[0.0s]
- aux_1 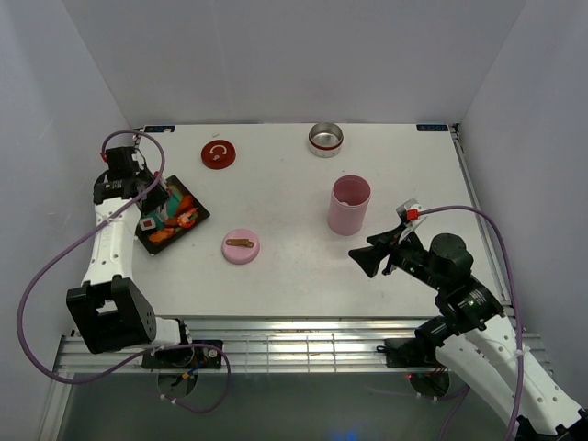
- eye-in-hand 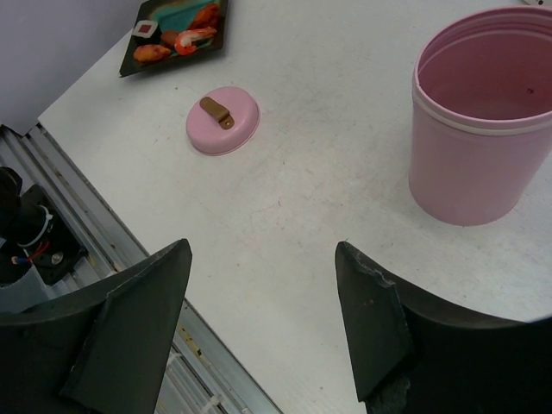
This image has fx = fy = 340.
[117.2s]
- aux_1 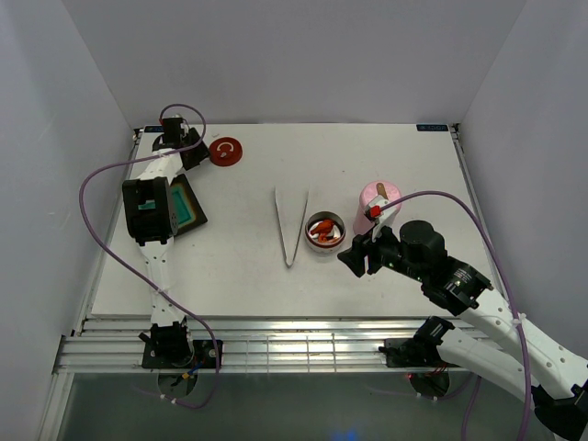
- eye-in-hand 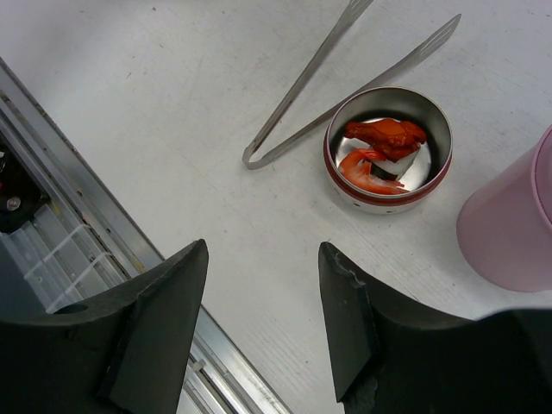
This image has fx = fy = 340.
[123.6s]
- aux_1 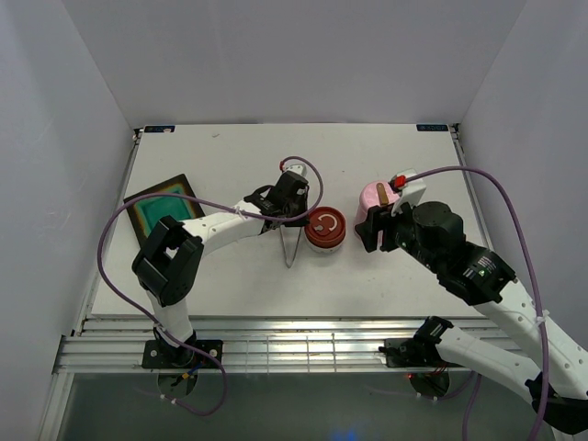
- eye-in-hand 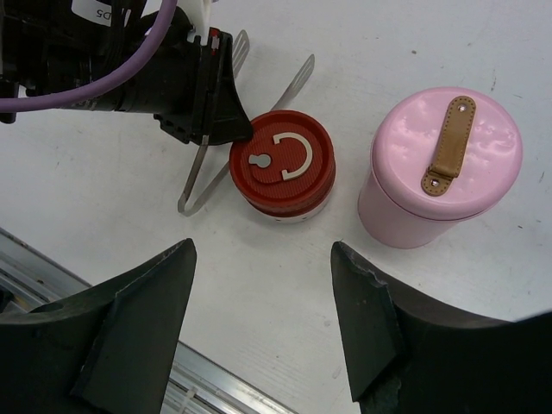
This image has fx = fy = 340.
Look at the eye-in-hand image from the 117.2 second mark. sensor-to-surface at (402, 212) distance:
34 cm.
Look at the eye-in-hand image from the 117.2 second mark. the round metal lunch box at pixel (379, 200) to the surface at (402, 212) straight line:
5 cm.
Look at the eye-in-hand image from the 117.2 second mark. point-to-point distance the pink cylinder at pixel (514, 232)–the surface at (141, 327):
24 cm.
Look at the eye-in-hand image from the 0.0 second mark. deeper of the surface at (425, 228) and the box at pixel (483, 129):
The surface at (425, 228).
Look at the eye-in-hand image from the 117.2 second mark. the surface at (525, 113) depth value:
34 cm.
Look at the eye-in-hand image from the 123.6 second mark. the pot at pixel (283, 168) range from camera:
37 cm.
